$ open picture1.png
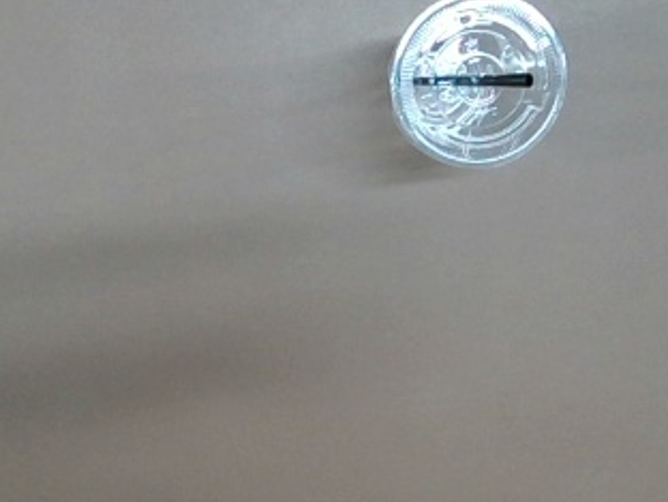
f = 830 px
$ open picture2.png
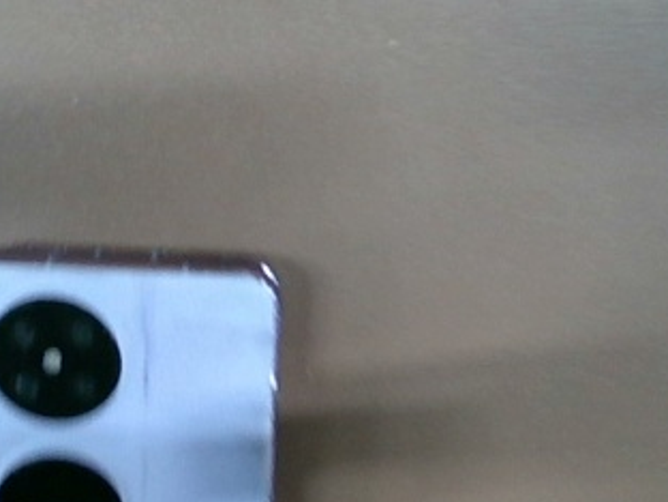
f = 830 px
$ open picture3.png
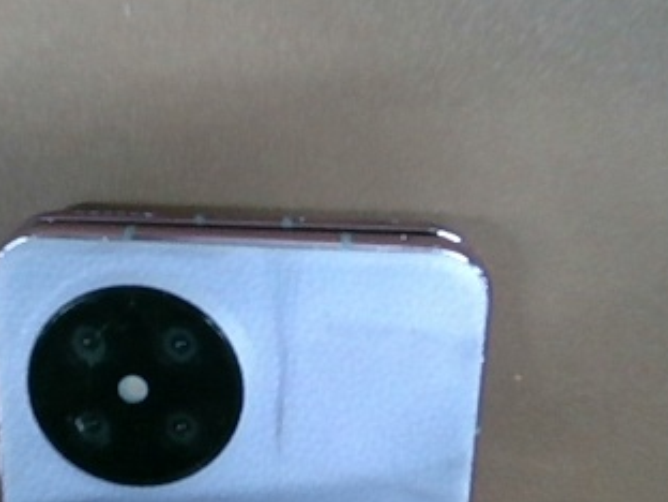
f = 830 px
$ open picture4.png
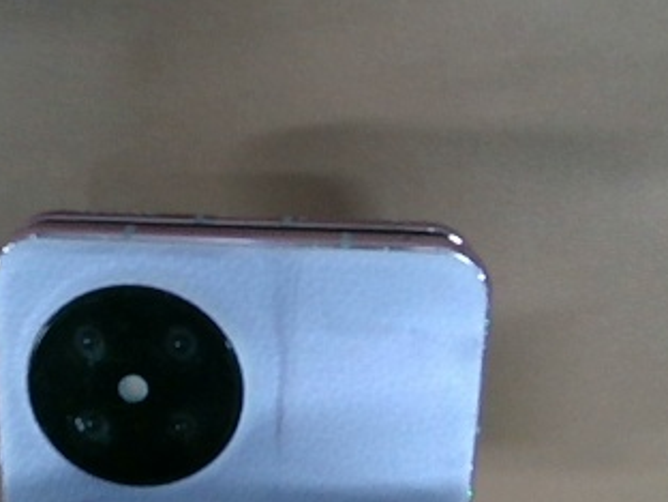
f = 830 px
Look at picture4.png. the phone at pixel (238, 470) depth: 120 mm.
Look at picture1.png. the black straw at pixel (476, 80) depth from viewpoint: 455 mm.
